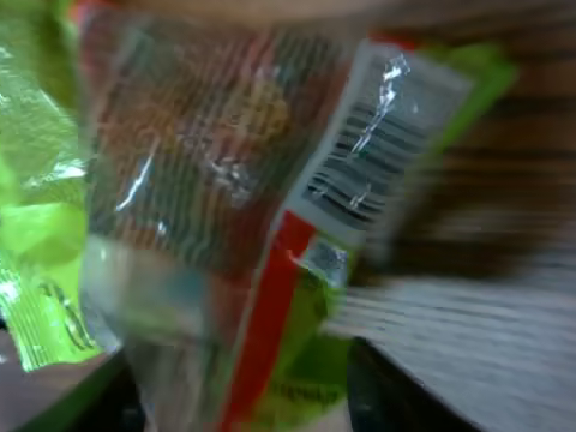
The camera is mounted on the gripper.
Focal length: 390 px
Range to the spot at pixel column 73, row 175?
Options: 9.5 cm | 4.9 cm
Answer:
9.5 cm
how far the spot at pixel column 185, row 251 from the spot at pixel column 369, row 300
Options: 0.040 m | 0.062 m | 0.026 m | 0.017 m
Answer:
0.062 m
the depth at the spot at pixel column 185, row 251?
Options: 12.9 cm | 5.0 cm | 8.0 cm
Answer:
8.0 cm
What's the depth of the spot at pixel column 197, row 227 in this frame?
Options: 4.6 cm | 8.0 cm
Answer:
8.0 cm
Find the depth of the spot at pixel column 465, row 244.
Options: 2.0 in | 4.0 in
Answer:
4.0 in
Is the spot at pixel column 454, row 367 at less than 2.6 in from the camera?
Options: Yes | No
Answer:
No
